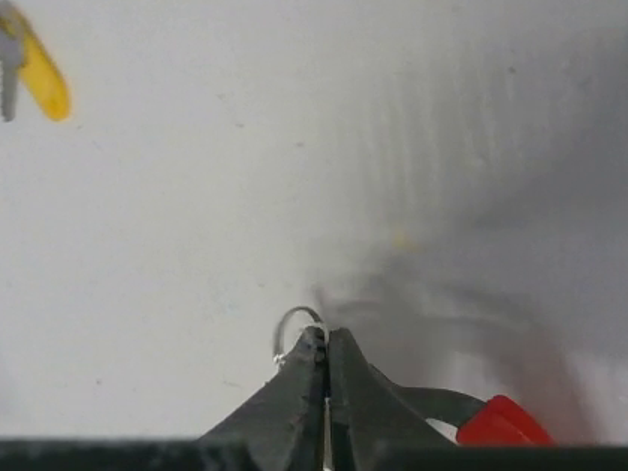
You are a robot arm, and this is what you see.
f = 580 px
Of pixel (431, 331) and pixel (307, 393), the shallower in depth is pixel (307, 393).
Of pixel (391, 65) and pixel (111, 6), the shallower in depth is pixel (391, 65).
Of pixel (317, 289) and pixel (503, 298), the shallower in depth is pixel (503, 298).
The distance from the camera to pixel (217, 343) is 23.0 cm.
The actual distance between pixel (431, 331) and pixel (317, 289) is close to 4.1 cm.
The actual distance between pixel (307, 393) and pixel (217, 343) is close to 13.9 cm.
